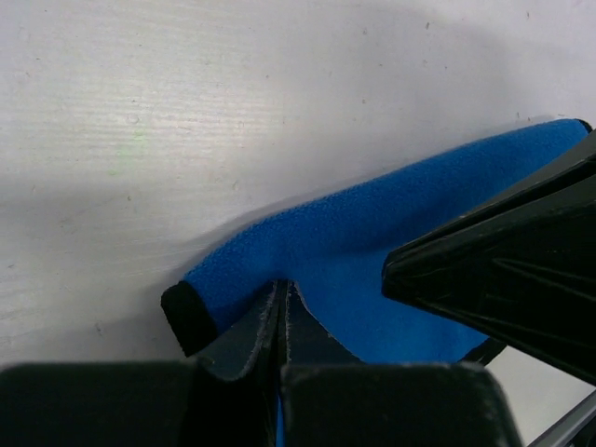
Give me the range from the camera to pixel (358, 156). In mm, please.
170 mm
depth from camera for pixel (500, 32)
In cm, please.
22.0 cm
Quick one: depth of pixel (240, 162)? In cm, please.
13.9 cm
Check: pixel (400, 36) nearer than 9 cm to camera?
no
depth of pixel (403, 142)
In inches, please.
7.3 in
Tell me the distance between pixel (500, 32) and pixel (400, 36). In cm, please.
8.9 cm
